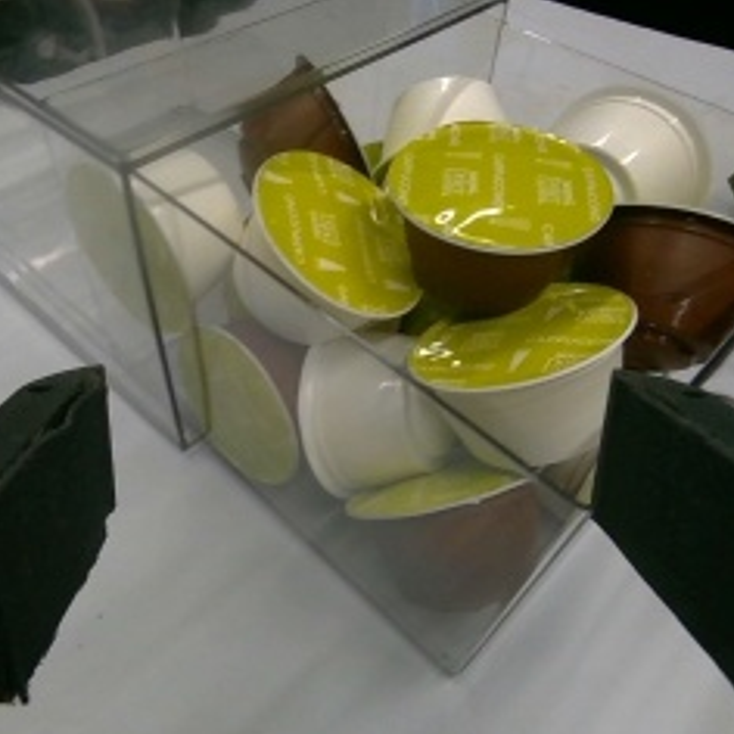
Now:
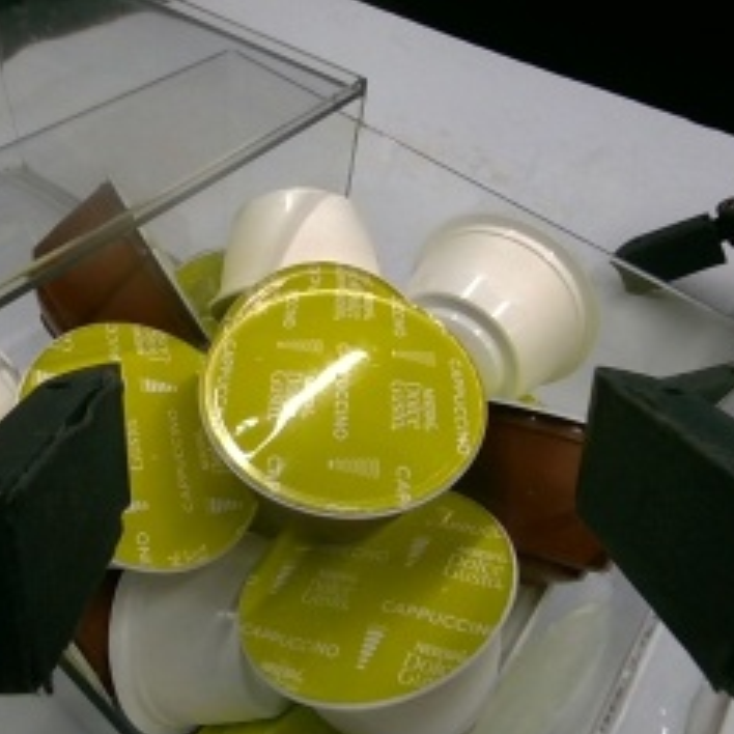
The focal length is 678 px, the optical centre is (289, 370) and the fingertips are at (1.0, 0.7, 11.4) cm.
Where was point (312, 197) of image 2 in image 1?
[462, 81]
